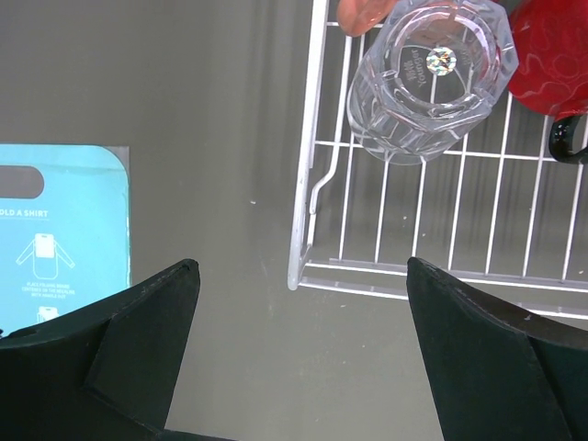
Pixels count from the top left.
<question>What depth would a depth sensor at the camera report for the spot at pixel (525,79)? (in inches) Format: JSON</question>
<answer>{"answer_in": 9}</answer>
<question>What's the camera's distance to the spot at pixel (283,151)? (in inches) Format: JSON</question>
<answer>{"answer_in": 12}</answer>
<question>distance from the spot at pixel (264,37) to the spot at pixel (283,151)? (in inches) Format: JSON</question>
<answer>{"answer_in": 4}</answer>
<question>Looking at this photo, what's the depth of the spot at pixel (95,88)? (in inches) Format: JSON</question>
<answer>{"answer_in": 13}</answer>
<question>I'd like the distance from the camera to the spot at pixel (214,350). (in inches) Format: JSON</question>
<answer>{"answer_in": 13}</answer>
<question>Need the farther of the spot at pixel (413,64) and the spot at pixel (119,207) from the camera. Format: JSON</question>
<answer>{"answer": "spot at pixel (119,207)"}</answer>
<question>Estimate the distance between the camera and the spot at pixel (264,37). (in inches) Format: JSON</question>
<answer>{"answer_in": 12}</answer>
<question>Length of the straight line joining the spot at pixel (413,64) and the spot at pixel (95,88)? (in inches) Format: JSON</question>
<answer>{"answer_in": 11}</answer>
